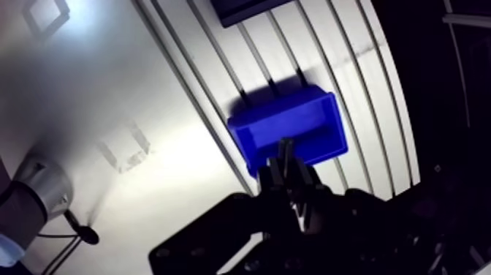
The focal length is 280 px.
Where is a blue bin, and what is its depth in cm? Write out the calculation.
Location: (300, 118)
Endpoints: (240, 150), (339, 115)
Size in the image = √((339 - 240)² + (150 - 115)²) = 105 px
Actual size ≈ 16.9 cm
Distance = focal length · actual size / size in the image = 280 · 16.9 / 105 = 45.1 cm
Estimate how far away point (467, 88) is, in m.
1.35
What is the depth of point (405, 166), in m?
0.52
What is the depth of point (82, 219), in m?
0.56
